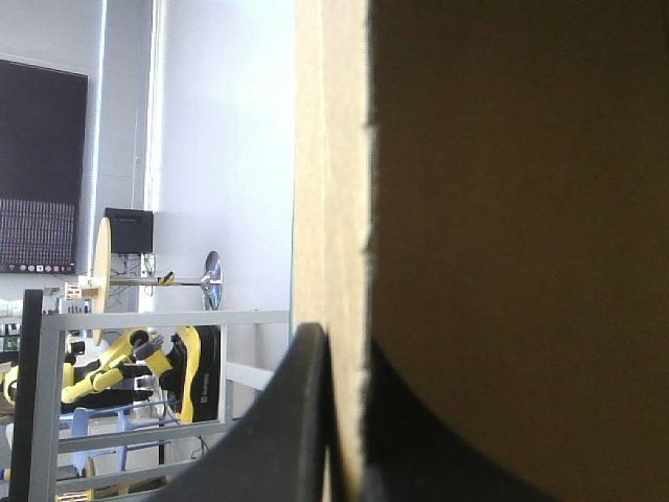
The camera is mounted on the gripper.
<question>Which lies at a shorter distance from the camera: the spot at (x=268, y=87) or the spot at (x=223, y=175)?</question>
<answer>the spot at (x=268, y=87)</answer>
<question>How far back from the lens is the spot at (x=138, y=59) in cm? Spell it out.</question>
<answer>four hundred seven centimetres</answer>
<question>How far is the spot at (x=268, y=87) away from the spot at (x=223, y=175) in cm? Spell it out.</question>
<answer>sixty-three centimetres</answer>
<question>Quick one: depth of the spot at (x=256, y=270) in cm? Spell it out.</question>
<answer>two hundred forty-two centimetres</answer>
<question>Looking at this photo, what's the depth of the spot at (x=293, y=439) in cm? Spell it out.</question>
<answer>seven centimetres</answer>
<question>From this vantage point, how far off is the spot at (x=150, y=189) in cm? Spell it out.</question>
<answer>three hundred ninety-seven centimetres</answer>
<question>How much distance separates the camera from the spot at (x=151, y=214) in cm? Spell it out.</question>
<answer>three hundred eighty-four centimetres</answer>
